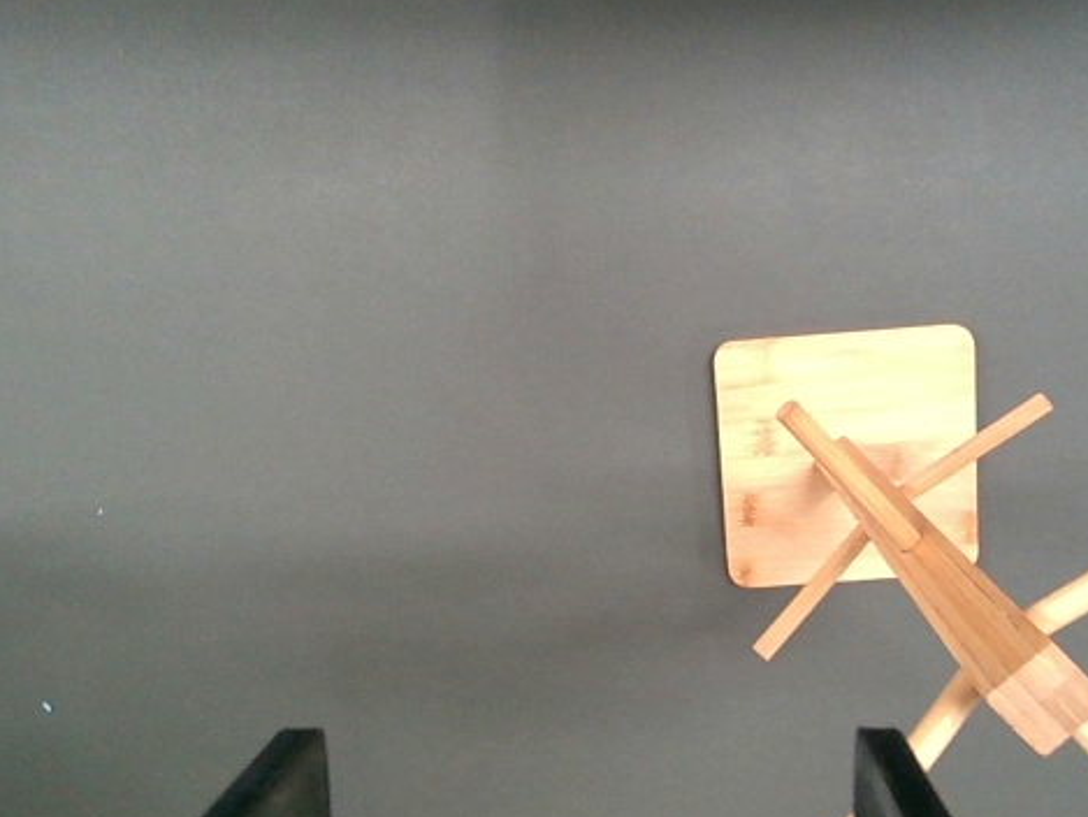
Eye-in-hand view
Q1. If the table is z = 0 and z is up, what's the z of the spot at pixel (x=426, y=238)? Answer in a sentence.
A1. It's 0 millimetres up.

